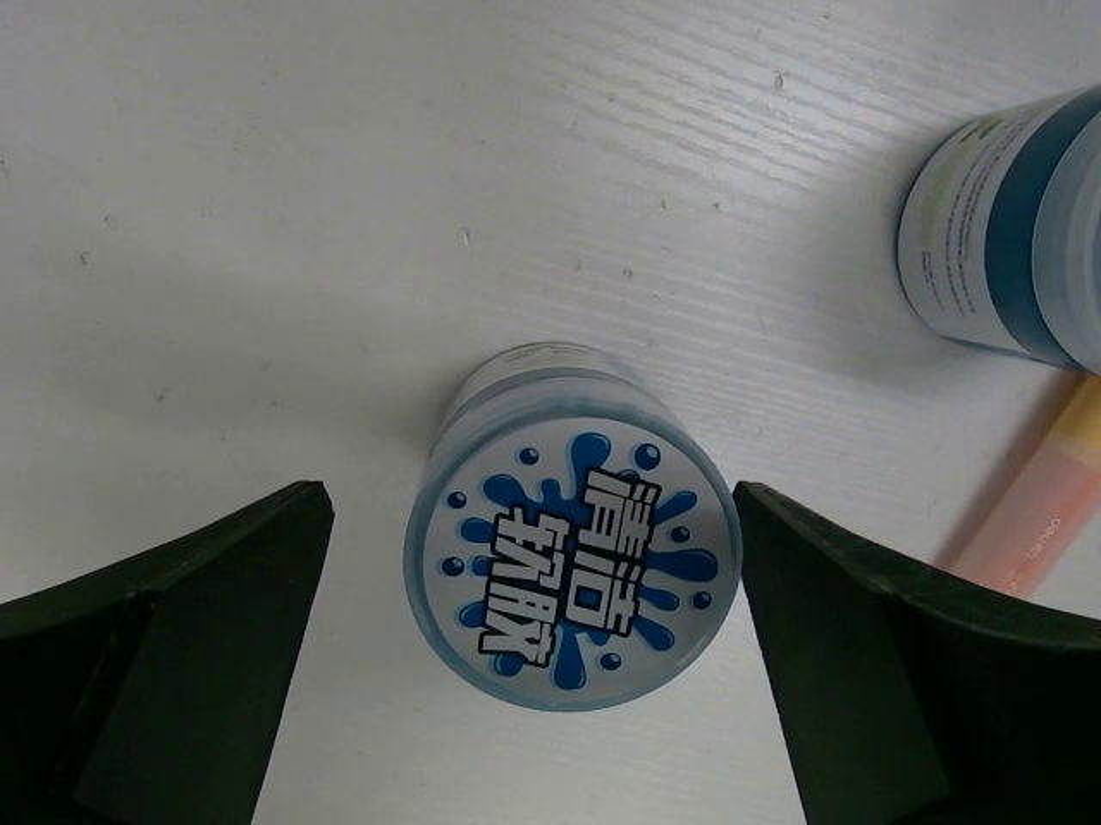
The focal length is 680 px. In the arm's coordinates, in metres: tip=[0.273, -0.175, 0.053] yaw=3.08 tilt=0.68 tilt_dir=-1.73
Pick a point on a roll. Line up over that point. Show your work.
Roll: at (572, 576)
Going straight down, the gripper lands at: (528, 495)
Error right in the picture ≈ 0.006 m
Error up in the picture ≈ -0.007 m
Picture right, in the arm's axes = (cos(yaw), sin(yaw)) = (cos(3.08), sin(3.08)) = (-0.998, 0.062)
Picture up, in the arm's axes = (-sin(yaw), cos(yaw)) = (-0.062, -0.998)
Move = error right × picture right + error up × picture up = 0.006 × (-0.998, 0.062) + (-0.007) × (-0.062, -0.998) = (-0.006, 0.007) m
Target = tip + move = (0.273, -0.175) + (-0.006, 0.007) = (0.267, -0.168) m
Length of the move = √((-0.006)² + 0.007²) = 0.009 m
Already lined up (within 0.02 m)? 0.009 < 0.02, so yes
